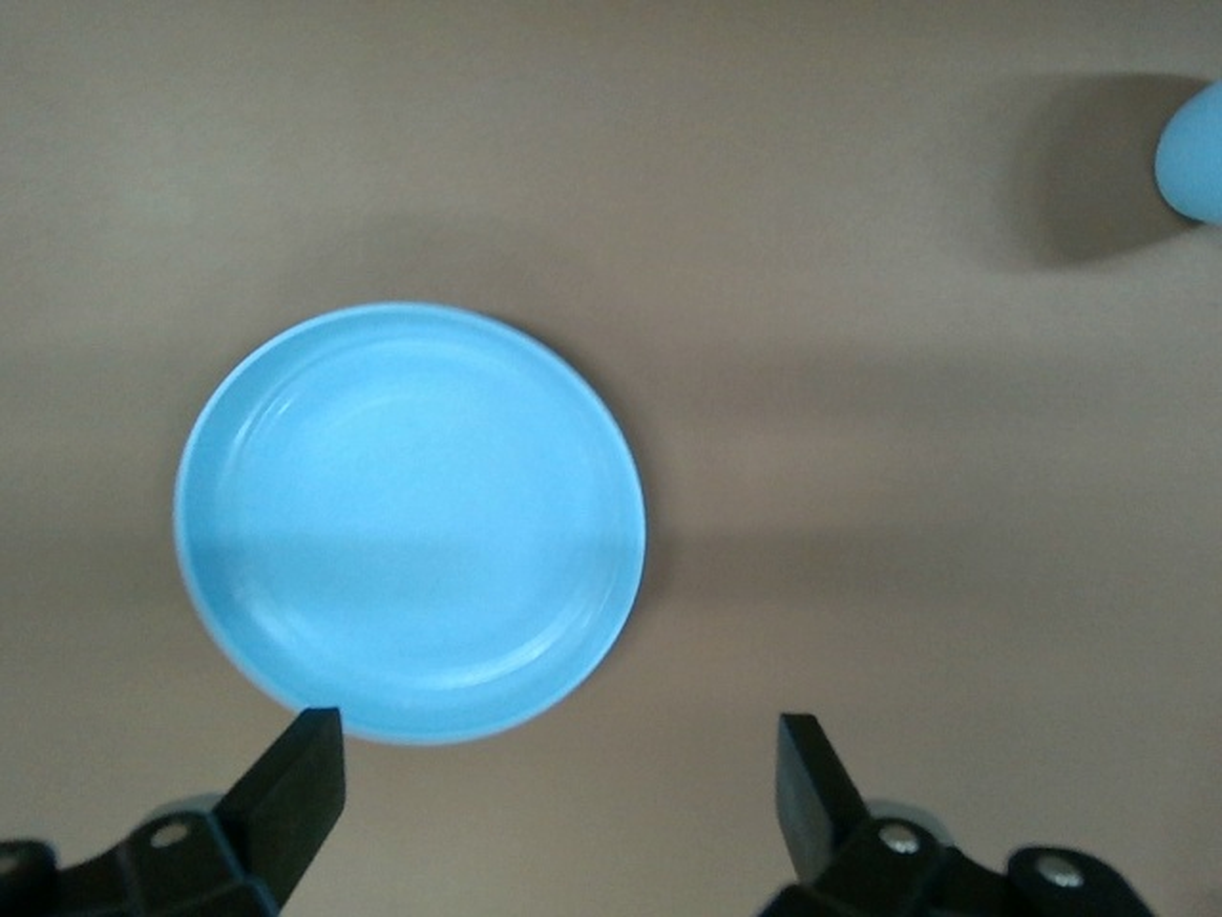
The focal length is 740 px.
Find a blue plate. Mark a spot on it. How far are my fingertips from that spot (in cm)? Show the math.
Where the fingertips would meet: pixel (567, 730), depth ~ 16.4 cm
Blue plate: pixel (409, 507), depth ~ 32.9 cm
Forward = object depth - fingertip depth = 32.9 - 16.4 = 16.5 cm
Right of the fingertips ~ -8.1 cm
Down from the fingertips ~ -3.9 cm
Total distance = sqrt(forward**2 + right**2 + down**2) = sqrt(16.5**2 + (-8.1)**2 + (-3.9)**2) = 18.8 cm
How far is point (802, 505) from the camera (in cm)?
34.3
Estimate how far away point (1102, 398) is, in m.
0.336
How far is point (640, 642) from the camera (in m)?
0.356
